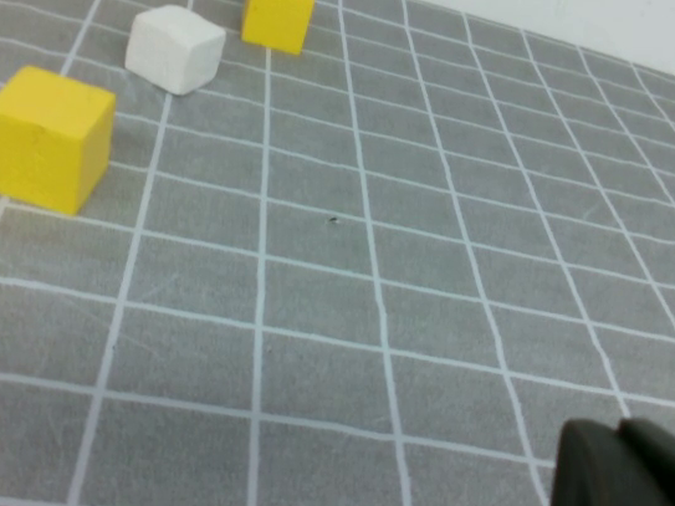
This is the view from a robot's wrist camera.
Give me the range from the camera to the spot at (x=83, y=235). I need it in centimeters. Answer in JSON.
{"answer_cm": 25.3}

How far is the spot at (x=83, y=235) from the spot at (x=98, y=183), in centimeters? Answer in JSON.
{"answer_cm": 2.8}

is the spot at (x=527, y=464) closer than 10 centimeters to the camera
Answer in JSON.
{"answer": false}

